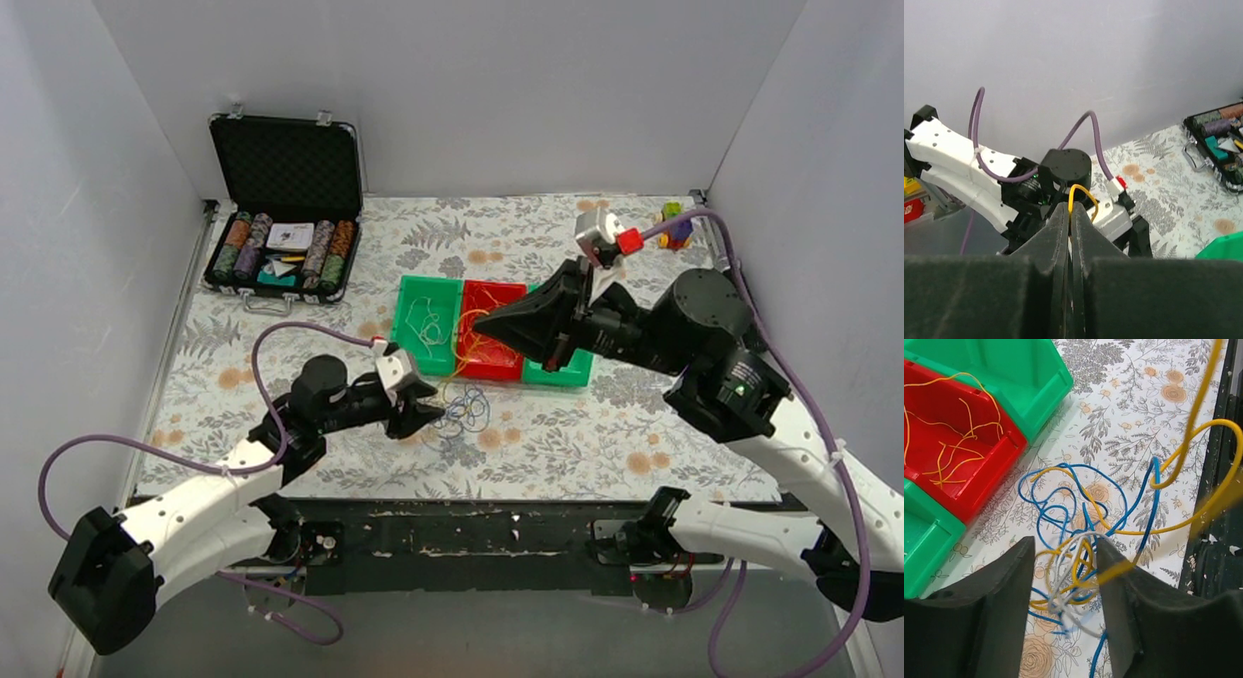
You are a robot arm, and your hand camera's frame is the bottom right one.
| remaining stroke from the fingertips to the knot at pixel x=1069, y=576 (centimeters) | 5 |
